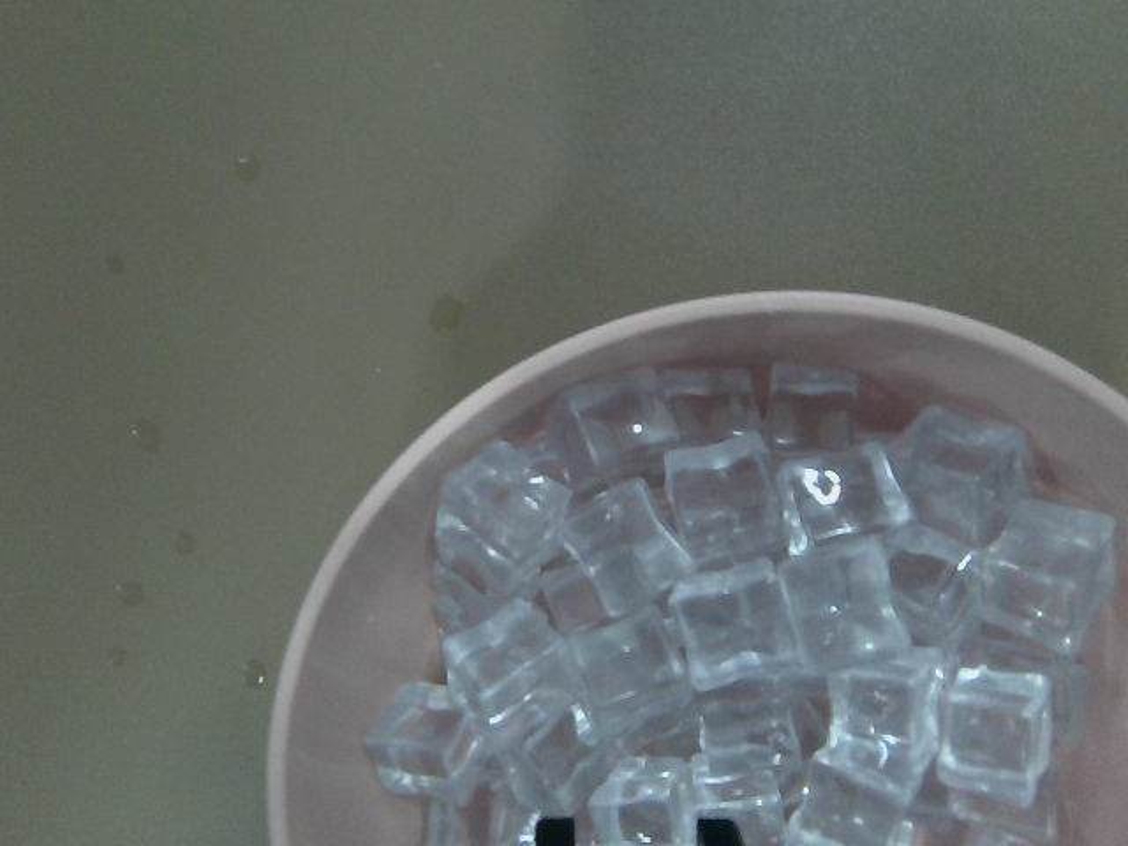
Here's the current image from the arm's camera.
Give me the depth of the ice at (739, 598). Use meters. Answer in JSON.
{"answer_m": 0.191}
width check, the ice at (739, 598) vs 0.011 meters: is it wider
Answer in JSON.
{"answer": true}
